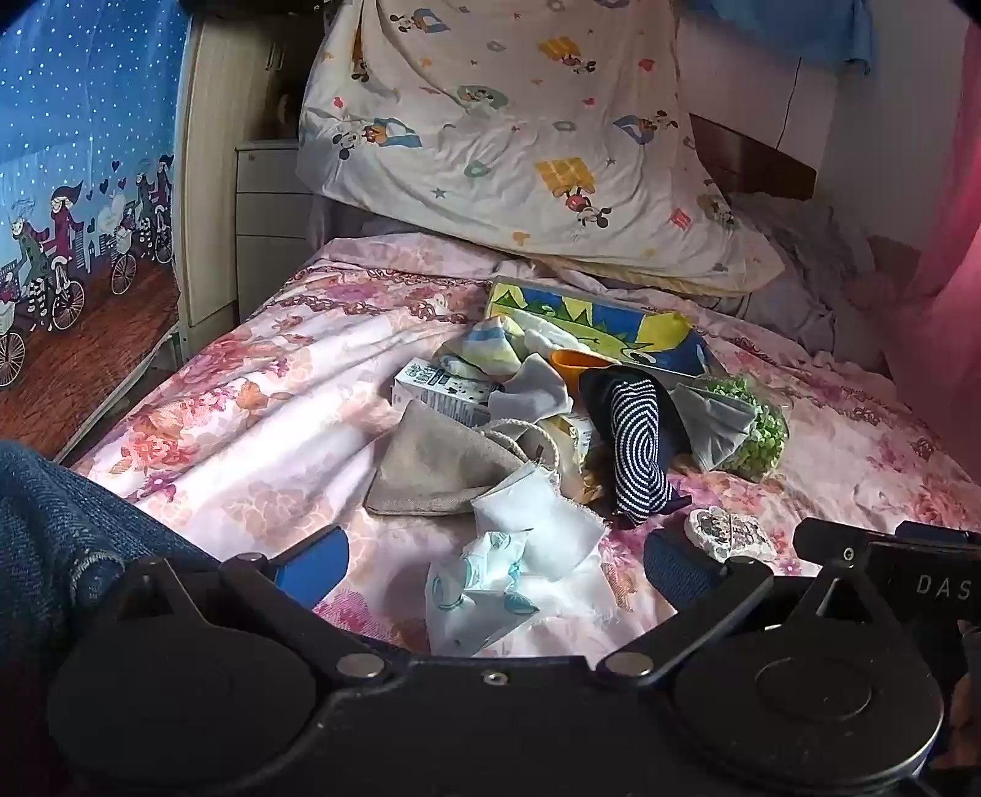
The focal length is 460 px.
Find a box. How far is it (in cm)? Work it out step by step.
Pixel: (461, 400)
Endpoints: (394, 379), (486, 403)
Size in the image = sqrt((486 - 394)^2 + (403 - 379)^2) = 95 px
Physical size ≈ 9.6 cm
Depth = focal length * physical size / size in the image = 460 * 9.6 / 95 = 46.5 cm
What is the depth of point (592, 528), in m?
0.303
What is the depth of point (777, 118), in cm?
120.0
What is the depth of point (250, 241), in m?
1.157
